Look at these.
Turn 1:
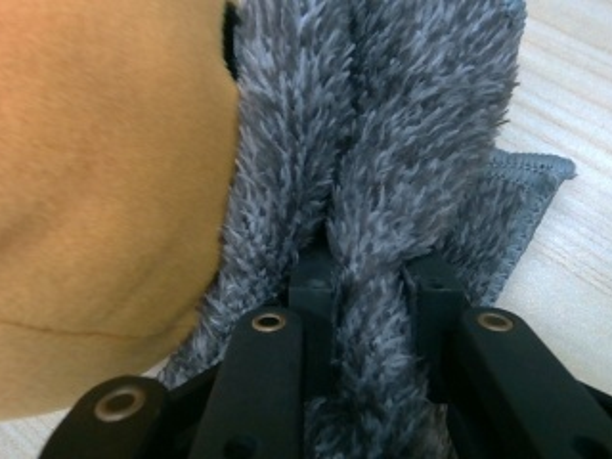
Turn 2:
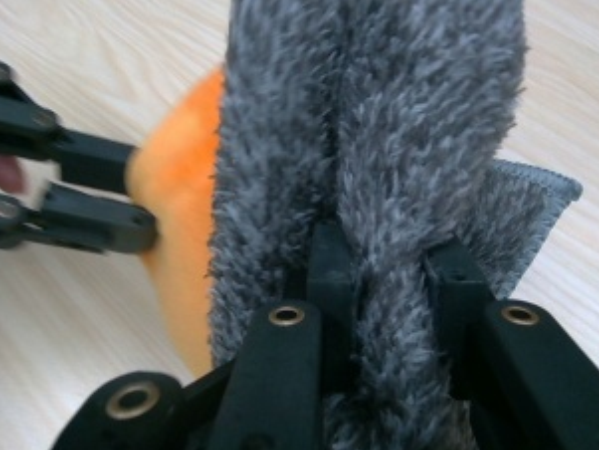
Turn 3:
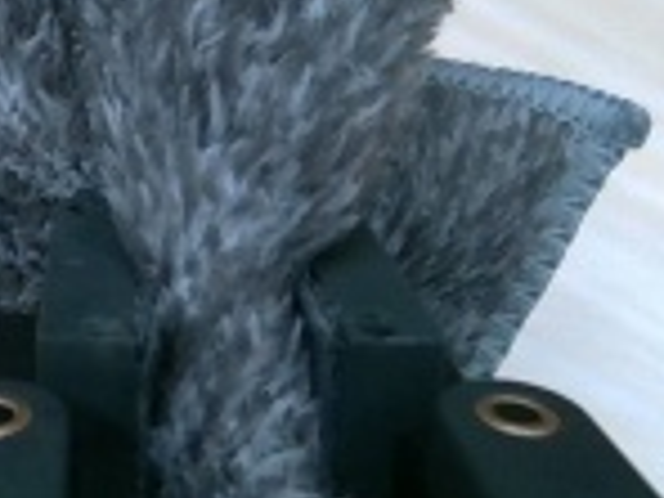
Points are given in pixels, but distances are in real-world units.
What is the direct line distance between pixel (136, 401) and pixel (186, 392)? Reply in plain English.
Measured in 3D, the distance from pixel (136, 401) to pixel (186, 392) is 0.6 centimetres.
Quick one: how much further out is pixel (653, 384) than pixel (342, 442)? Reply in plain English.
Depth-wise, pixel (653, 384) exceeds pixel (342, 442) by 16.4 centimetres.
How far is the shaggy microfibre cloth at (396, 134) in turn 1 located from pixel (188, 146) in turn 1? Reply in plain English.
The shaggy microfibre cloth at (396, 134) in turn 1 and pixel (188, 146) in turn 1 are 4.6 centimetres apart.
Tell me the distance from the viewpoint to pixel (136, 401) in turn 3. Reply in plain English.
Looking through the camera, pixel (136, 401) in turn 3 is about 7.7 centimetres away.
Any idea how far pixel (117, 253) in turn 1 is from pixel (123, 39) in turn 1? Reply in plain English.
Measured point to point, pixel (117, 253) in turn 1 and pixel (123, 39) in turn 1 are 4.3 centimetres apart.
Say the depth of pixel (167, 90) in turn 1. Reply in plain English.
Along the camera's viewing axis, pixel (167, 90) in turn 1 is 8.7 centimetres out.
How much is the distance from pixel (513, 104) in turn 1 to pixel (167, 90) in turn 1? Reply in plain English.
The direct distance between pixel (513, 104) in turn 1 and pixel (167, 90) in turn 1 works out to 11.1 centimetres.
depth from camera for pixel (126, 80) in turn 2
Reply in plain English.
The depth at pixel (126, 80) in turn 2 is 29.5 centimetres.
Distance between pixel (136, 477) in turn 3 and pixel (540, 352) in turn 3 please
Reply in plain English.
The distance separating pixel (136, 477) in turn 3 and pixel (540, 352) in turn 3 is roughly 17.6 centimetres.
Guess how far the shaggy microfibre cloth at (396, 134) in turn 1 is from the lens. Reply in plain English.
The distance from the camera to the shaggy microfibre cloth at (396, 134) in turn 1 comes out to 8.1 centimetres.
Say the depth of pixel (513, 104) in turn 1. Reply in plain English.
Seen from the camera, pixel (513, 104) in turn 1 lies at a depth of 13.7 centimetres.
